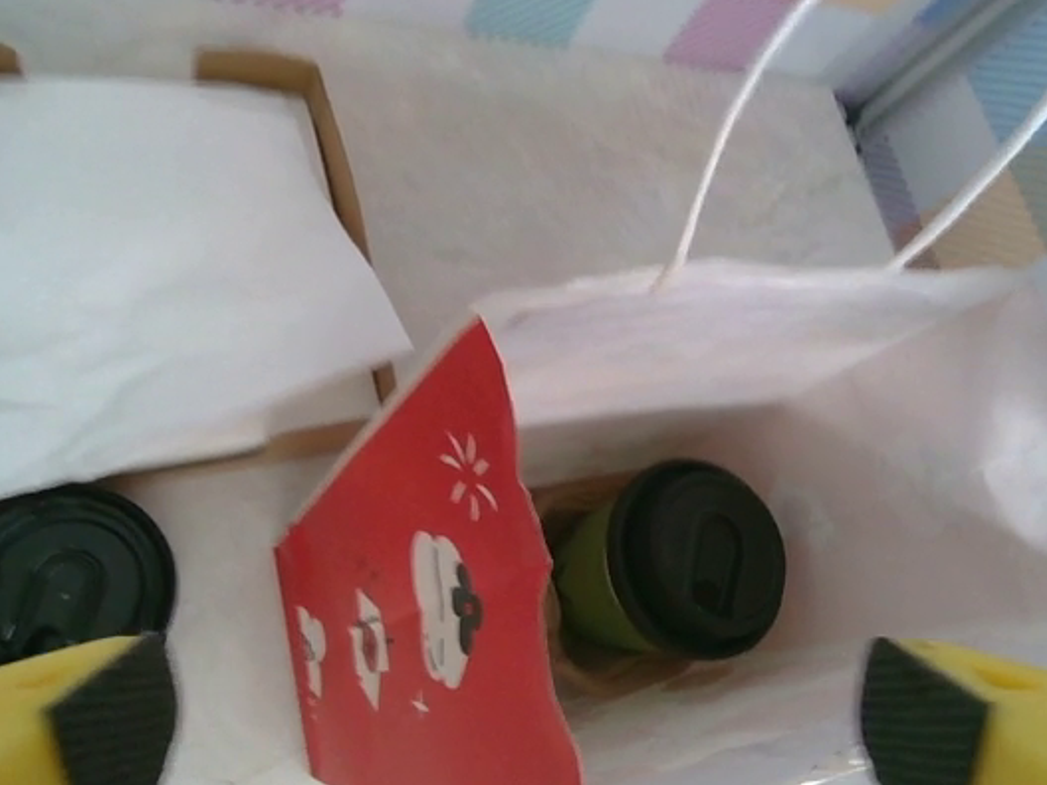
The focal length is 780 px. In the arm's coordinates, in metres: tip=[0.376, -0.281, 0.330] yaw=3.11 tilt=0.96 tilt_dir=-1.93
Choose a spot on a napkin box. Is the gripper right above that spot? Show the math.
Napkin box: at (108, 286)
Spot straight below the gripper: (227, 728)
Offset right in the image ≈ -0.084 m
Offset up in the image ≈ 0.185 m
Image right, in the arm's axes = (cos(yaw), sin(yaw)) = (cos(3.11), sin(3.11)) = (-1.000, 0.032)
Image up, in the arm's axes = (-sin(yaw), cos(yaw)) = (-0.032, -1.000)
Move = offset right × image right + offset up × image up = -0.084 × (-1.000, 0.032) + 0.185 × (-0.032, -1.000) = (0.078, -0.188) m
Goal = tip + move = (0.376, -0.281) + (0.078, -0.188) = (0.454, -0.469) m
Length of the move = √(0.078² + (-0.188)²) = 0.204 m
Lined up (within 0.02 m)? 0.204 ≥ 0.02, so no
